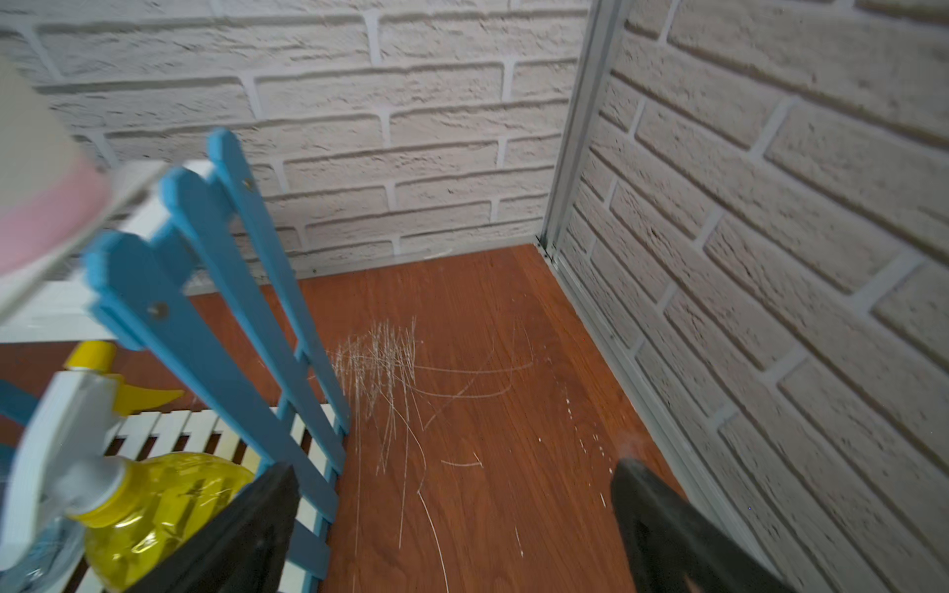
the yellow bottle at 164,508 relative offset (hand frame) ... left by 18.6cm, down by 12.1cm, forward by 6.7cm
